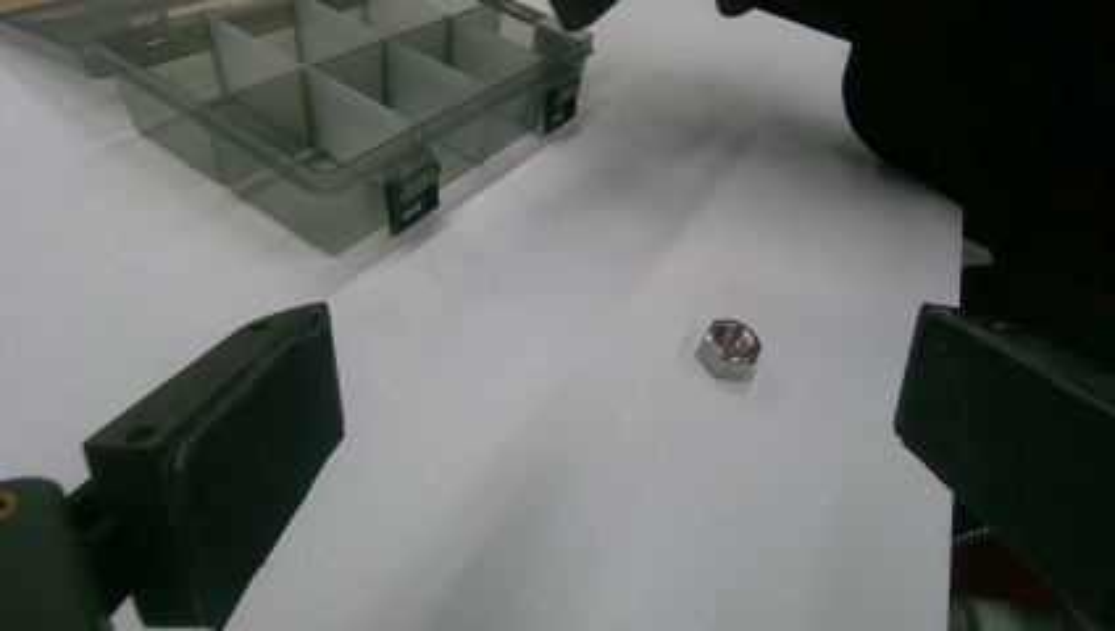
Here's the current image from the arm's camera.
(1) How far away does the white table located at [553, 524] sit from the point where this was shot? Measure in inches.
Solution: About 6.7 inches.
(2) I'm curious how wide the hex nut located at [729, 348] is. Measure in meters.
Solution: About 0.021 meters.
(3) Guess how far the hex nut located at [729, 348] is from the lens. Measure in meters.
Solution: About 0.214 meters.
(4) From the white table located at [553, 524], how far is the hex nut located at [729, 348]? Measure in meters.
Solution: About 0.094 meters.
